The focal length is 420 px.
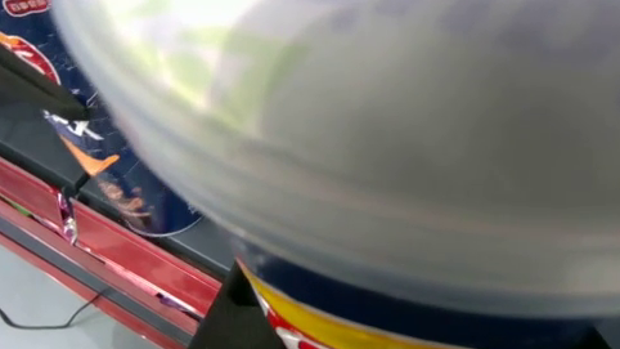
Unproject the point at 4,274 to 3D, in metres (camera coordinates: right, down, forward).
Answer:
(-0.886, 0.295, 1.292)

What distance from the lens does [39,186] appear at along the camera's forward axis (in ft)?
1.114

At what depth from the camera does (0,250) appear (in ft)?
4.339

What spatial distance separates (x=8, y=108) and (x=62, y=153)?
0.242 ft

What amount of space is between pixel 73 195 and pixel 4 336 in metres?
1.193

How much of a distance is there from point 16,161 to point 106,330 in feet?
3.290

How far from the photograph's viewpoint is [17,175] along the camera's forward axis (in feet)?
1.140

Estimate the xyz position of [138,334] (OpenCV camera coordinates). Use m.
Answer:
(-0.454, 0.426, 1.142)

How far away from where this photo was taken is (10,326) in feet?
4.030

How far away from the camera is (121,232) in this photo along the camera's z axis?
0.314 metres

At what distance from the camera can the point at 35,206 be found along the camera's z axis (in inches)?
13.59

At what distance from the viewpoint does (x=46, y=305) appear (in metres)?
1.241

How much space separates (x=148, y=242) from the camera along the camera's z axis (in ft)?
1.007

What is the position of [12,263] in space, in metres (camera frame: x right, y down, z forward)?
(-0.872, 0.264, 1.304)

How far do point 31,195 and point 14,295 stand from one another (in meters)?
1.163

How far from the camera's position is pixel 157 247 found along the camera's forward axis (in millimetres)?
304
